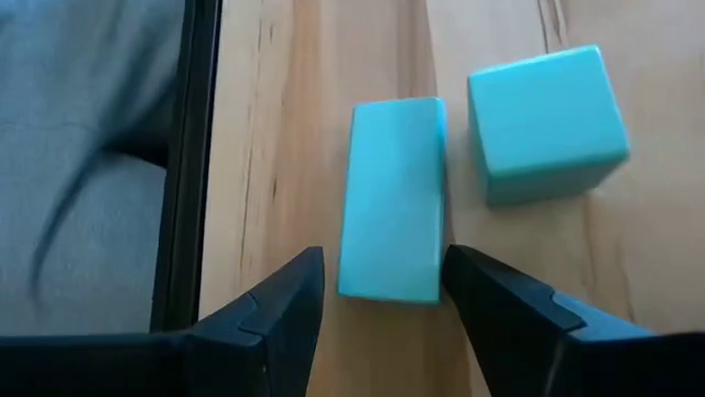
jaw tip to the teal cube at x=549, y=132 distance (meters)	0.054
